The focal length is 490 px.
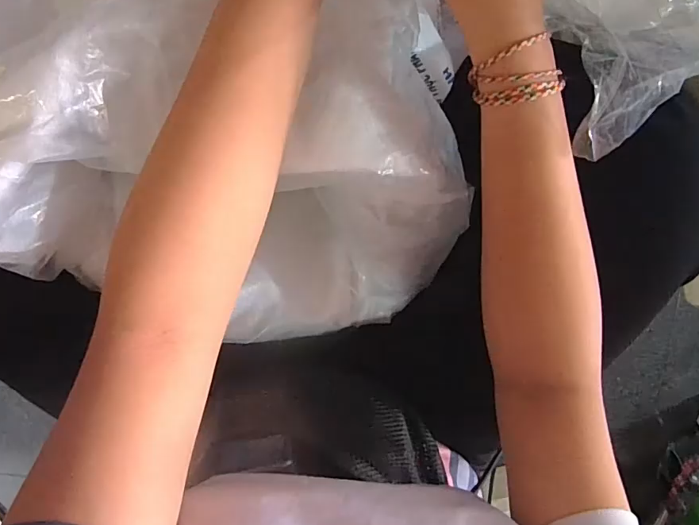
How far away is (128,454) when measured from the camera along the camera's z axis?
0.601 ft

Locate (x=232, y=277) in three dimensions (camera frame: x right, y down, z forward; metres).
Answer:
(-0.063, 0.008, 0.260)

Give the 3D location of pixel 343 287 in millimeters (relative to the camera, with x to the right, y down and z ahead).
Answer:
(-5, 20, 400)

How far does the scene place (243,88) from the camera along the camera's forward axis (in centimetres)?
20.8

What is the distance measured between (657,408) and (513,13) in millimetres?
1206

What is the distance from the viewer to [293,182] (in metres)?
0.277

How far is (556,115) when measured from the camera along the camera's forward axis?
0.764 ft

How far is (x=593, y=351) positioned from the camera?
0.881 feet

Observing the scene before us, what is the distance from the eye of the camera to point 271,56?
0.212m

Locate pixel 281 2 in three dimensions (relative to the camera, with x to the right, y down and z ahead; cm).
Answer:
(-2.8, -11.9, 20.0)

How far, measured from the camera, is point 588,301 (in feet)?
0.858

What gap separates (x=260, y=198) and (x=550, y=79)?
6.51 inches

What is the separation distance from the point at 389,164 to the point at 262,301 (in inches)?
6.67

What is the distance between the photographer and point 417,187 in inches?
11.30

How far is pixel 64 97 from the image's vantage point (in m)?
0.201
